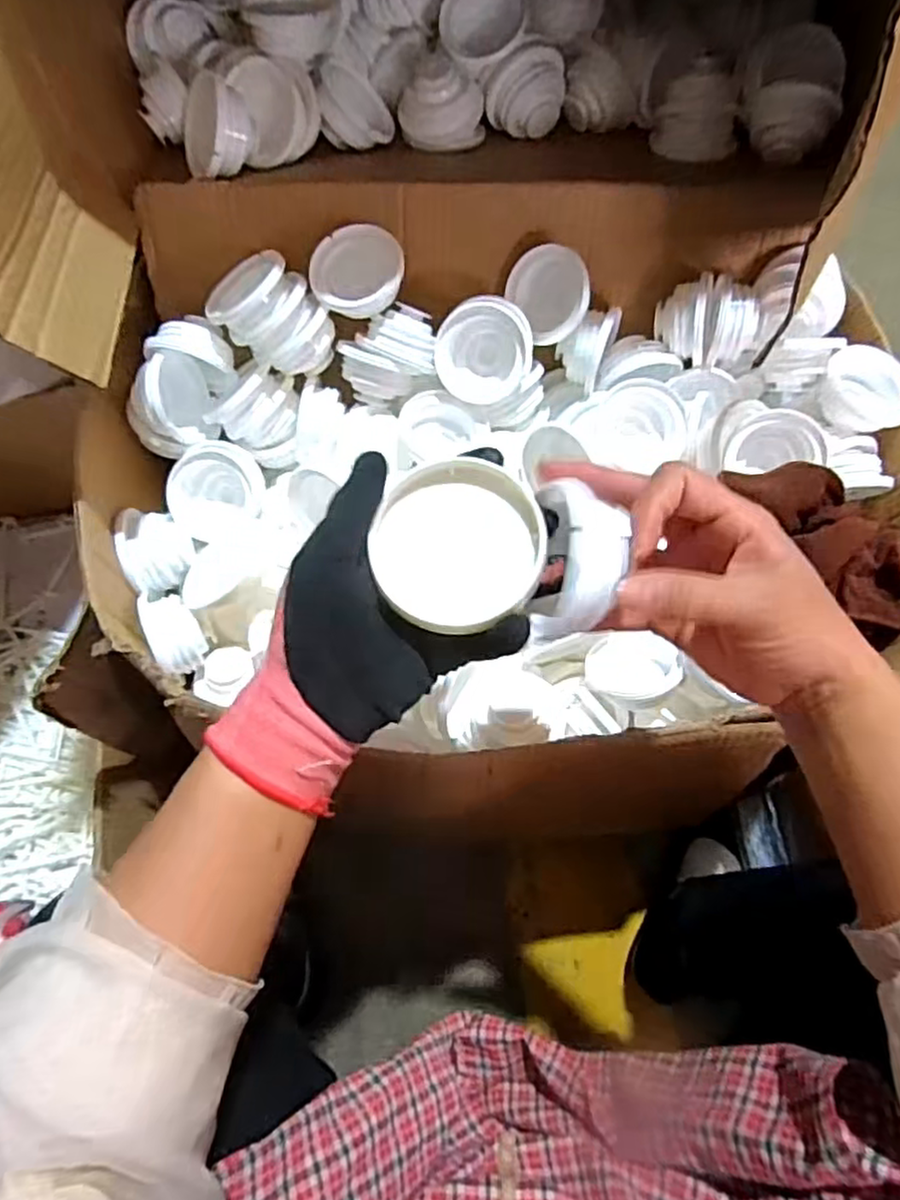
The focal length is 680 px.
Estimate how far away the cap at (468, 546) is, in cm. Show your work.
Endpoints: (367, 546), (547, 546)
Real span ≈ 8.4 cm
Span in the image = 547 - 367 = 180 px
Depth = focal length * real span / span in the image = 680 * 8.4 / 180 = 31.7 cm
